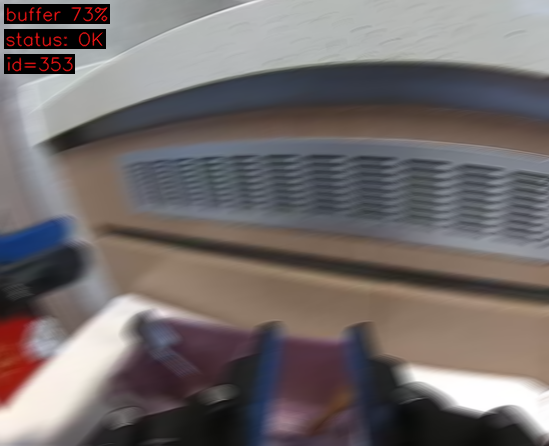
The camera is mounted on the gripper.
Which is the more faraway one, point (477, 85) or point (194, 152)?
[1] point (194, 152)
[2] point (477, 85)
1

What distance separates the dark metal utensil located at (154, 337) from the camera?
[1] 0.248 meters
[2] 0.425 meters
1

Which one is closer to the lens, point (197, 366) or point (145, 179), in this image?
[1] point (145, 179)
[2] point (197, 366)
2

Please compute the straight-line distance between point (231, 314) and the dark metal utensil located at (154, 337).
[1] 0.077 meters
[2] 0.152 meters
2

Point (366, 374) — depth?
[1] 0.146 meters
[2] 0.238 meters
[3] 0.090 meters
3

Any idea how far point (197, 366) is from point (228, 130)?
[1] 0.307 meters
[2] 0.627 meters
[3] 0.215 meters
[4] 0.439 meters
3

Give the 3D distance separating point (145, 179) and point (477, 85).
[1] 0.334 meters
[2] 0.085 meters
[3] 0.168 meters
1

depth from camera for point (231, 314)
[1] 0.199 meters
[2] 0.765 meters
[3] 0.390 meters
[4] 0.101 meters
3

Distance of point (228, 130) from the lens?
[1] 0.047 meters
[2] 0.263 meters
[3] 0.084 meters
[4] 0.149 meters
2

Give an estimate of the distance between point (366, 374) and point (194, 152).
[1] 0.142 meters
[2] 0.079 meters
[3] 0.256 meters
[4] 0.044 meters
3

